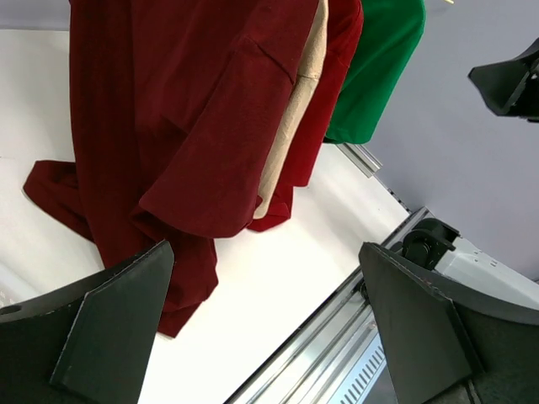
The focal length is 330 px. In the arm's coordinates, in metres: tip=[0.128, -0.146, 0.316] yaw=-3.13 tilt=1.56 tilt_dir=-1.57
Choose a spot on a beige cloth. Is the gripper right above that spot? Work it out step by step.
Beige cloth: pixel (313, 55)
Going straight down, the gripper lands at: (143, 379)
Gap right in the picture ≈ 0.043 m
Gap up in the picture ≈ 0.215 m
Picture right, in the arm's axes = (cos(yaw), sin(yaw)) = (cos(-3.13), sin(-3.13)) = (-1.000, -0.012)
Picture up, in the arm's axes = (-sin(yaw), cos(yaw)) = (0.012, -1.000)
Move = gap right * picture right + gap up * picture up = 0.043 * (-1.000, -0.012) + 0.215 * (0.012, -1.000) = (-0.040, -0.216) m
New position = tip + move = (0.128, -0.146) + (-0.040, -0.216) = (0.088, -0.362) m
Length of the move = sqrt((-0.040)^2 + (-0.216)^2) = 0.220 m
Lined up (within 0.02 m)? 0.220 >= 0.02, so no
